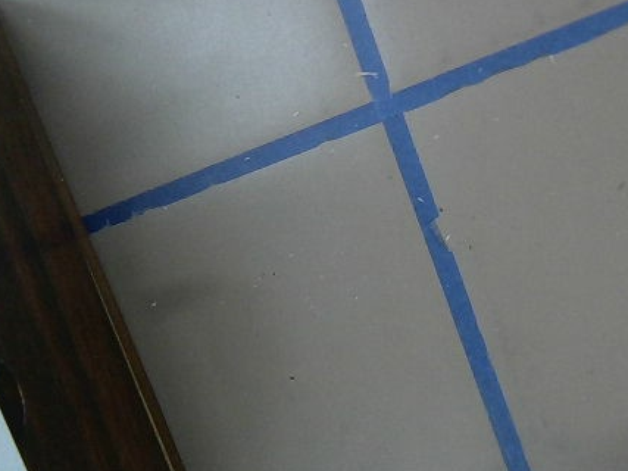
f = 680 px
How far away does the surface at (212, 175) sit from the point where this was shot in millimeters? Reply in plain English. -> Depth: 329 millimetres.
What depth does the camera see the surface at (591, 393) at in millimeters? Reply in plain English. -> I'd estimate 306 millimetres.
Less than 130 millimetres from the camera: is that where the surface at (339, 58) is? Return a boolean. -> False
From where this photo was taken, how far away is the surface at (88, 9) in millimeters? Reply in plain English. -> Maybe 332 millimetres.
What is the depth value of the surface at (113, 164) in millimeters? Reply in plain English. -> Depth: 337 millimetres.
